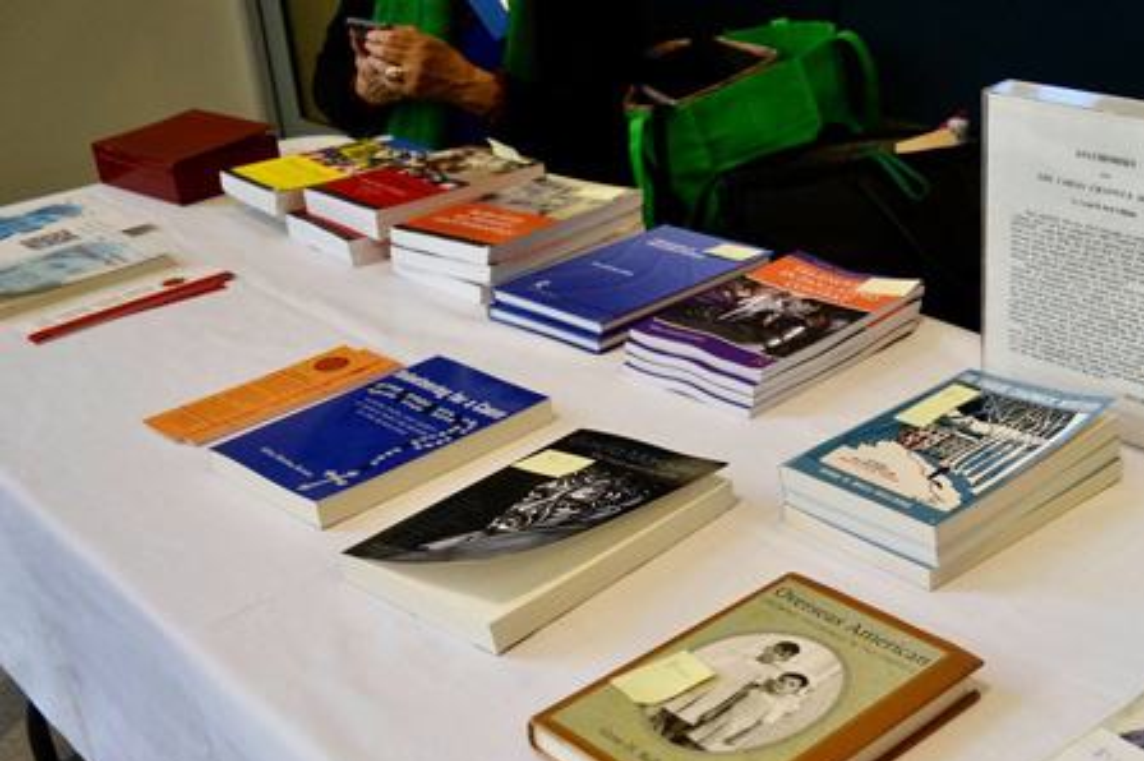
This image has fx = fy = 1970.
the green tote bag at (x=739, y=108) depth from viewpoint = 197.3 centimetres
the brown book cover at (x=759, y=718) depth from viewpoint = 98.3 centimetres
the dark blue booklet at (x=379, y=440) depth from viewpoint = 125.4 centimetres
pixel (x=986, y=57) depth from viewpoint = 210.5 centimetres
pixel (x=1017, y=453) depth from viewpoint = 115.4 centimetres
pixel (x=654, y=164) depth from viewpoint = 194.1 centimetres
